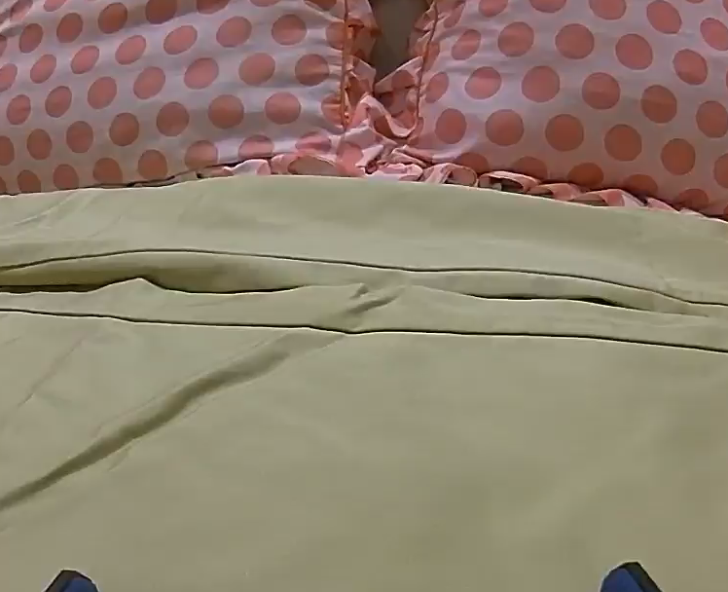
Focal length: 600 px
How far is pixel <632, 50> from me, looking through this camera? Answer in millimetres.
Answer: The estimated depth of pixel <632, 50> from the camera is 391 mm.
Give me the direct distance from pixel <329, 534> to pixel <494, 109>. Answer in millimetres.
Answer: A straight line from pixel <329, 534> to pixel <494, 109> would be 381 mm long.
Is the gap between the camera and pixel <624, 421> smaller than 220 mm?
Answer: Yes.
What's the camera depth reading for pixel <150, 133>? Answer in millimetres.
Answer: In camera coordinates, pixel <150, 133> has a depth of 460 mm.
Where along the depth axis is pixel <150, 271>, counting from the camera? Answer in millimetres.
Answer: In this image, the depth of pixel <150, 271> is roughly 256 mm.
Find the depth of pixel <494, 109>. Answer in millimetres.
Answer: Looking through the camera, pixel <494, 109> is about 434 mm away.
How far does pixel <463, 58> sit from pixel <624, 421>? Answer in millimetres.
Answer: The distance separating pixel <624, 421> and pixel <463, 58> is roughly 367 mm.
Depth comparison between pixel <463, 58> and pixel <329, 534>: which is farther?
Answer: Of pixel <463, 58> and pixel <329, 534>, the one with the larger depth is pixel <463, 58>.
